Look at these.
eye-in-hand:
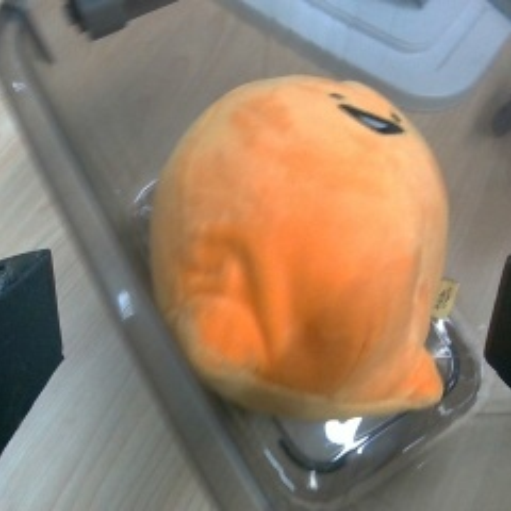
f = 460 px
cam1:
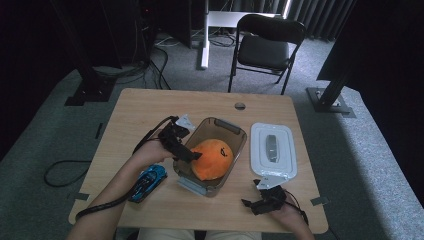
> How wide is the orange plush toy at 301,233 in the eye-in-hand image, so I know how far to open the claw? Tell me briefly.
11.1 cm wide.
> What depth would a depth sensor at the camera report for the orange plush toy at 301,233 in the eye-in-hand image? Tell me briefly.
The orange plush toy at 301,233 in the eye-in-hand image sits about 14.7 cm away.
